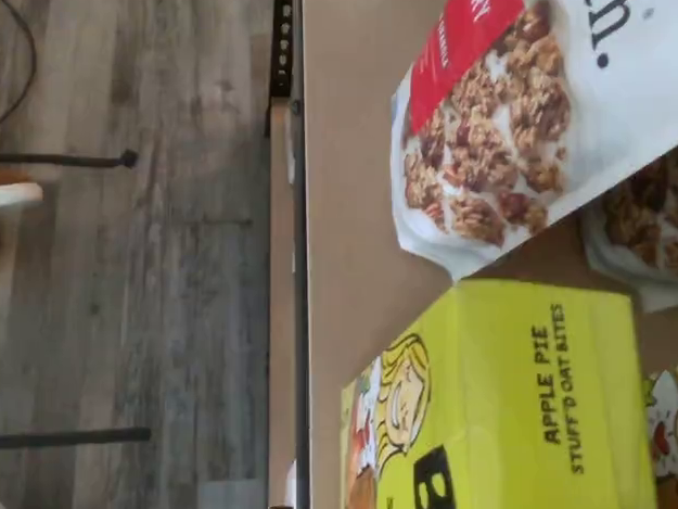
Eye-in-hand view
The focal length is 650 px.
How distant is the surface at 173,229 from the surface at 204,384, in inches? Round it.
11 inches.
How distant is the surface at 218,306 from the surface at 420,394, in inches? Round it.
36 inches.
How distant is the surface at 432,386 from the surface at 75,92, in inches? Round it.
46 inches.
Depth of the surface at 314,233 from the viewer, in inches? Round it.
13 inches.
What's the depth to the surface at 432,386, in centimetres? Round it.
17 centimetres.
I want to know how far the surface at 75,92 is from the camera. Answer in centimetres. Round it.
119 centimetres.
